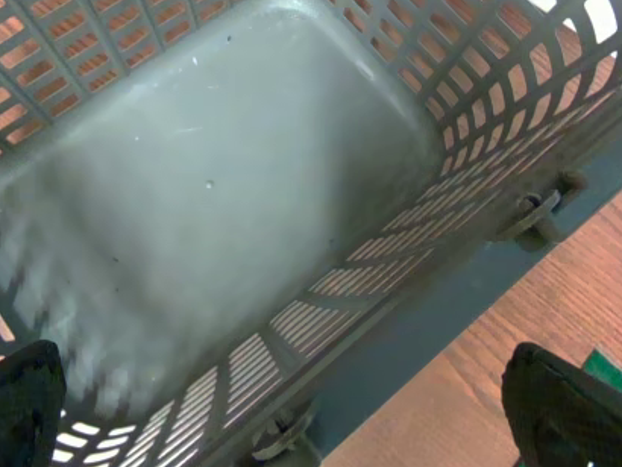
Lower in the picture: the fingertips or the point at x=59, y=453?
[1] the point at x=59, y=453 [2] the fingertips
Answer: [1] the point at x=59, y=453
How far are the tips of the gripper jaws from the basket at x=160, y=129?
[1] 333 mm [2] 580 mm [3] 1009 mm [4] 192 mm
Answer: [1] 333 mm
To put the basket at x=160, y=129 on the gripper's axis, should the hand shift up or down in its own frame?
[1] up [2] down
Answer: [2] down
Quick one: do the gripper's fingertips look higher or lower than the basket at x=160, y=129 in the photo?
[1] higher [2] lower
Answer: [2] lower
